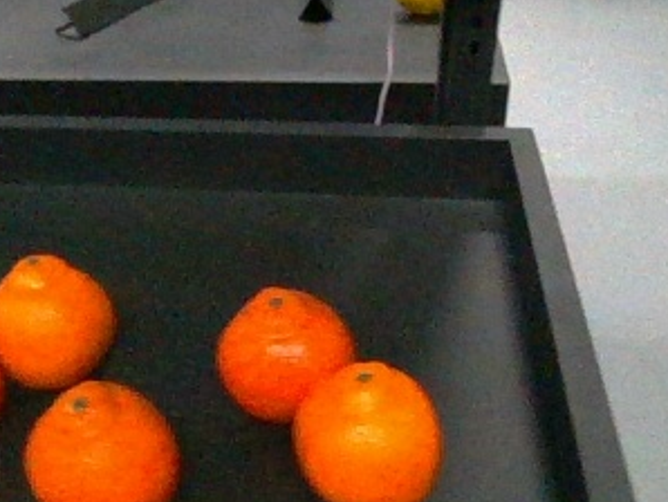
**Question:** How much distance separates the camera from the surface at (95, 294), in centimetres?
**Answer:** Its depth is about 66.4 cm.

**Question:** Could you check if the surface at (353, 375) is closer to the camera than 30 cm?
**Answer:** No

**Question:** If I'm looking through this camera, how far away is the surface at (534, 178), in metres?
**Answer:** About 0.840 m.

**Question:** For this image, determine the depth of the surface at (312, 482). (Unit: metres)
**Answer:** Looks like 0.556 m.

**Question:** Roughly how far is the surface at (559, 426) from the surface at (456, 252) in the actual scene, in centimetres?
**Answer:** Best guess: 25.8 cm.

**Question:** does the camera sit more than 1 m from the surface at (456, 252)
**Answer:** No

